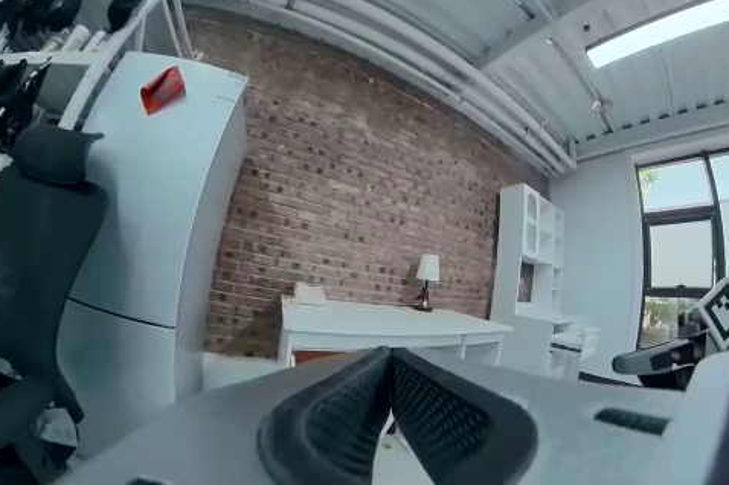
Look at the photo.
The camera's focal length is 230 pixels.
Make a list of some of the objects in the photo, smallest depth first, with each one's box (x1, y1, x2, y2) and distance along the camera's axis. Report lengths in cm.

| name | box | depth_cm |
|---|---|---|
| white desk | [279, 296, 512, 366] | 80.3 |
| white table lamp | [413, 253, 439, 311] | 148.3 |
| white bookcase | [491, 185, 569, 375] | 190.3 |

